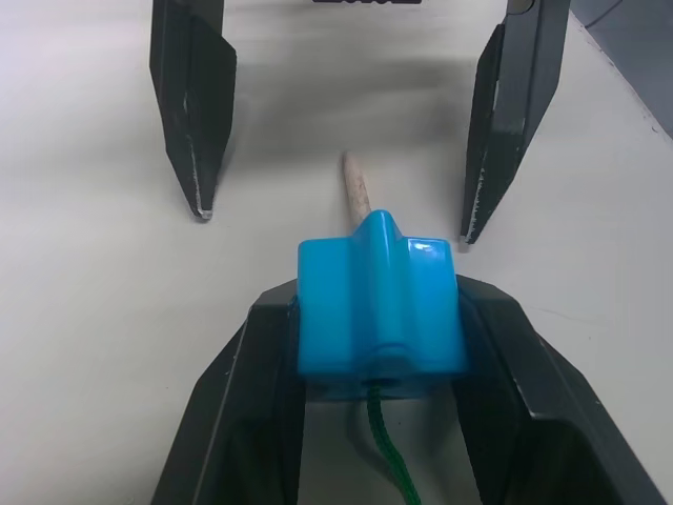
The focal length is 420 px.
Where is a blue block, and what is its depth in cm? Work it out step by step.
Position in the image: (376, 289)
Edge pixels: (300, 306), (457, 301)
Size in pixels = √((457 - 300)² + (306 - 301)²) = 157 px
Real size ≈ 2.9 cm
Distance = focal length · real size / size in pixels = 420 · 2.9 / 157 = 7.8 cm
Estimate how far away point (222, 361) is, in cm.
6.7
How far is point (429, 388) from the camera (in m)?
0.08
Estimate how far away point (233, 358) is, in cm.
6.6
